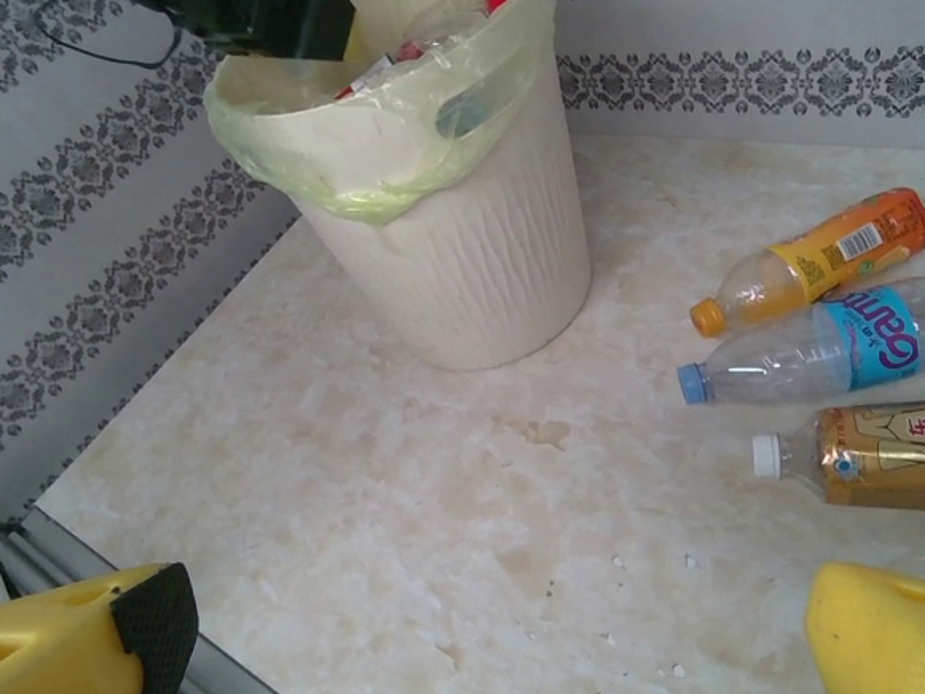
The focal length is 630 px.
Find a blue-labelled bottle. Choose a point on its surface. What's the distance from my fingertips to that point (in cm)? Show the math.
Where the fingertips would meet: at (500, 594), depth ≈ 9.3 cm
Blue-labelled bottle: at (876, 335), depth ≈ 43.4 cm
Ahead = object depth - fingertip depth = 43.4 - 9.3 = 34.1 cm
Right of the fingertips ≈ 26.4 cm
Down from the fingertips ≈ -5.1 cm
Total distance = sqrt(ahead^2 + right^2 + down^2) = sqrt(34.1^2 + 26.4^2 + (-5.1)^2) = 43.4 cm
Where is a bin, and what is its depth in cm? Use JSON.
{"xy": [455, 224], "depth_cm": 46.1}
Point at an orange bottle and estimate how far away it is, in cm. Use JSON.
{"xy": [887, 227], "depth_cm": 50.2}
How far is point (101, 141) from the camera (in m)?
0.724
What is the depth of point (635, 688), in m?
0.403
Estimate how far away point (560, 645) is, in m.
0.433
